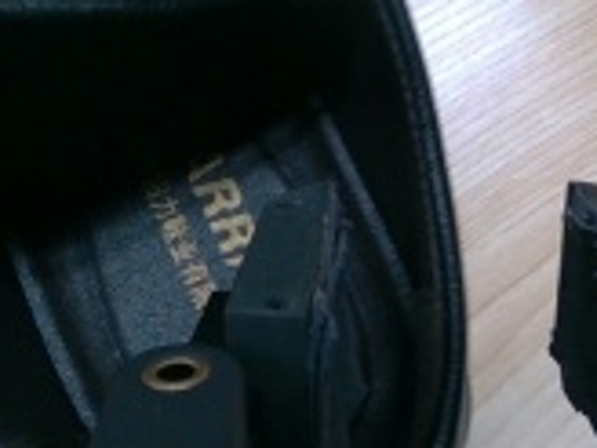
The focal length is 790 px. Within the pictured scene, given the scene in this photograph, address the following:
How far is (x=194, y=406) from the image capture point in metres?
0.071

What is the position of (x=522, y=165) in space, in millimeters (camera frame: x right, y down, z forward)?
(57, -15, 196)

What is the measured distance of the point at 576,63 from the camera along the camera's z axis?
0.198 meters

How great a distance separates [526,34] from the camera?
19.9 cm

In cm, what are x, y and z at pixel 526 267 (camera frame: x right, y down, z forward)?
(5.7, 1.1, 19.4)

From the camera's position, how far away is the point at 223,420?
0.069 meters

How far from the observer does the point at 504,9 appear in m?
0.199

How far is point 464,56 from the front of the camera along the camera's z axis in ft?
0.652

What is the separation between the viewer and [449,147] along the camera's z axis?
0.197 m

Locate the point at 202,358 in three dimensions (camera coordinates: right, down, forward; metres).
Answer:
(-0.009, 0.013, 0.077)

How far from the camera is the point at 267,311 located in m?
0.078

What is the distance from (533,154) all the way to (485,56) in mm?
28

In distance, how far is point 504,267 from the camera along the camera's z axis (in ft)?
0.636
